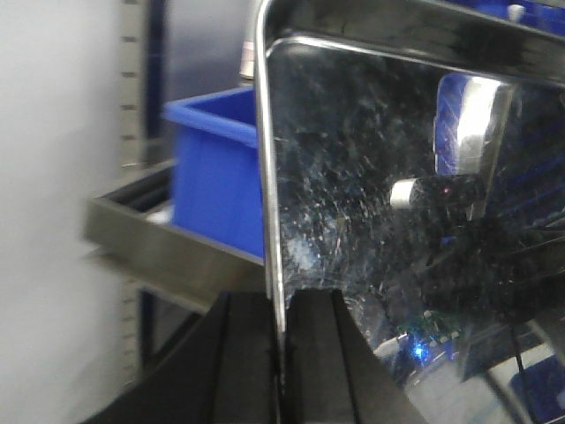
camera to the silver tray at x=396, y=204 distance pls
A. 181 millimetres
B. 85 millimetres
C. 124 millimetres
A. 181 millimetres
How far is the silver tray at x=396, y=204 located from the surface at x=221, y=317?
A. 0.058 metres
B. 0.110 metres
B. 0.110 metres
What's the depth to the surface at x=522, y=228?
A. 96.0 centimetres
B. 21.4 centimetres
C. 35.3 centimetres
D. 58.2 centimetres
B. 21.4 centimetres
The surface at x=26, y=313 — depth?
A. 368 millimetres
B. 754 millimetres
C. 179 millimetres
B. 754 millimetres
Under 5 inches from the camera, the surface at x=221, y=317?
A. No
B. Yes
B. Yes
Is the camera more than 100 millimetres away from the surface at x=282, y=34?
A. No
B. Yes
B. Yes
